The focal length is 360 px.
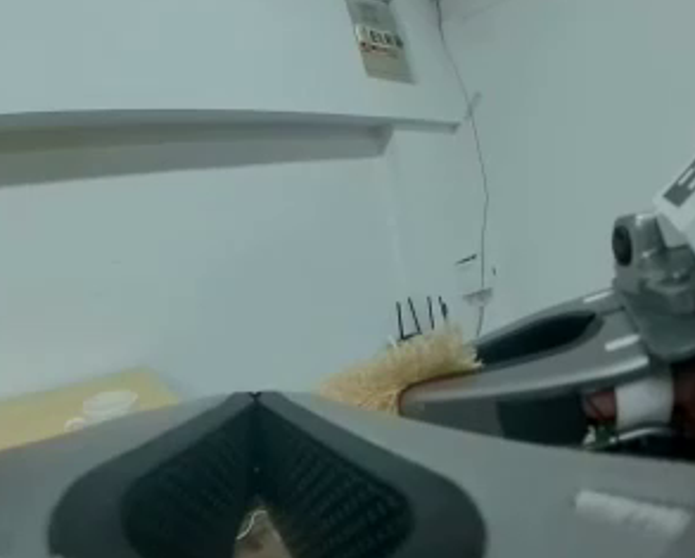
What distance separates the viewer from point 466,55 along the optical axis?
191.3cm

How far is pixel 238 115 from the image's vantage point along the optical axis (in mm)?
1074

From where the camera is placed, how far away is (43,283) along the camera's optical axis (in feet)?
2.46

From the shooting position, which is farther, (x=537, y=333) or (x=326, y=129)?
(x=326, y=129)

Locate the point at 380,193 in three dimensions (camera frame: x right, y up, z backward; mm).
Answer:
(171, 411, -1754)

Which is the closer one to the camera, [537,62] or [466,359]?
[466,359]

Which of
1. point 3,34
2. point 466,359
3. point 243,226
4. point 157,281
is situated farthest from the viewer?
point 243,226

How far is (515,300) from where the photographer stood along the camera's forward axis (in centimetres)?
208.7

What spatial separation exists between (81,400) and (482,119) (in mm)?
2251

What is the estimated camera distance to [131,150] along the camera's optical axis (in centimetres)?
90.0

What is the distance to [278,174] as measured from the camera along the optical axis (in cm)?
130.9

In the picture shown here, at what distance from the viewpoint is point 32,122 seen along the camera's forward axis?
623mm

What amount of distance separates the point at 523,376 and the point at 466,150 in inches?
85.54

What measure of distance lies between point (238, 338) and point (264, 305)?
0.15m

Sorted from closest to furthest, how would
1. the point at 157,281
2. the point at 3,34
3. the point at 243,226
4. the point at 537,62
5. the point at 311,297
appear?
the point at 3,34
the point at 157,281
the point at 243,226
the point at 311,297
the point at 537,62

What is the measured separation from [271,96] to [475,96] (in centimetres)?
140.0

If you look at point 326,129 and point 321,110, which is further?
point 326,129

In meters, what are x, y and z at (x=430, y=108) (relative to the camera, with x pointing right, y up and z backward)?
(0.479, 0.884, -1.813)

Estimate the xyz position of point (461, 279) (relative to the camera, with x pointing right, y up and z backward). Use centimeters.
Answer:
(64.9, -0.9, -211.5)

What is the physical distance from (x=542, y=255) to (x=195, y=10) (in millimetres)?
2003

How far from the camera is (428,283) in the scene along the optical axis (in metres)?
1.92

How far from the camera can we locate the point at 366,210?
1.67 metres

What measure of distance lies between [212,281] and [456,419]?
1.09 metres
